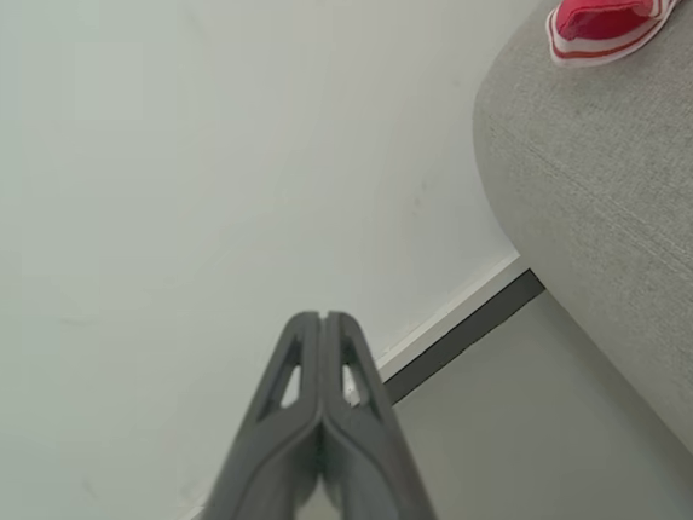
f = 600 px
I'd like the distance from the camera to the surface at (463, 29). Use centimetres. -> Approximately 57.1 cm.
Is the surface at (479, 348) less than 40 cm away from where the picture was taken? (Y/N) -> N.
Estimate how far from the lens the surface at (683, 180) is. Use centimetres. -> I'd say 25.1 cm.
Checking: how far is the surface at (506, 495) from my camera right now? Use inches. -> Roughly 23.5 in.
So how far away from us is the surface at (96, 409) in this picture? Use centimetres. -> The camera is 70.1 cm from the surface at (96, 409).
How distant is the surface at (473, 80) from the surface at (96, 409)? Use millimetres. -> It comes to 574 mm.
